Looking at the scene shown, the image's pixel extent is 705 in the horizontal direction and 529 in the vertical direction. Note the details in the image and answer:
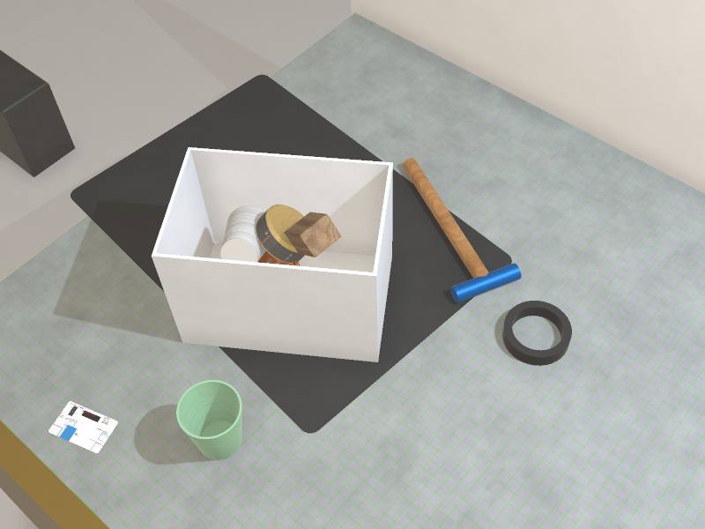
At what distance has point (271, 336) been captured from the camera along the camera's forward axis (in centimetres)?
127.4

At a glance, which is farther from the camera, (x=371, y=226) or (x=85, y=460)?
(x=371, y=226)

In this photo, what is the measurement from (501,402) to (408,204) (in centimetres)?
39.4

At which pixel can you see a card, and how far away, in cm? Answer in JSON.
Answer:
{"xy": [83, 427], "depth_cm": 124.5}

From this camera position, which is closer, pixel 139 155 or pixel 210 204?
pixel 210 204

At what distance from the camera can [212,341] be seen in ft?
4.30

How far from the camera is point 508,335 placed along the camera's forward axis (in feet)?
4.22

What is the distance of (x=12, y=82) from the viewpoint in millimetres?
2286

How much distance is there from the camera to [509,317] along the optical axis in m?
1.30

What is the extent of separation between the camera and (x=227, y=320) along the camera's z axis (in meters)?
1.25

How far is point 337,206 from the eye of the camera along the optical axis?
1321 millimetres

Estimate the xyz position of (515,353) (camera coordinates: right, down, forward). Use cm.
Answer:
(24.2, 13.2, 128.2)

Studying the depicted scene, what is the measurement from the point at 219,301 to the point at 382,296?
0.760 feet

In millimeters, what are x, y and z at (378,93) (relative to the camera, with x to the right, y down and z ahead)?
(49, -324, 1642)

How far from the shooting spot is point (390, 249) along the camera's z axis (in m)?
1.36

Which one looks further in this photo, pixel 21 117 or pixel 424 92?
pixel 21 117

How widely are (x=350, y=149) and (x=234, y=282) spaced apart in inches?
18.65

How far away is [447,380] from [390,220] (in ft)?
0.82
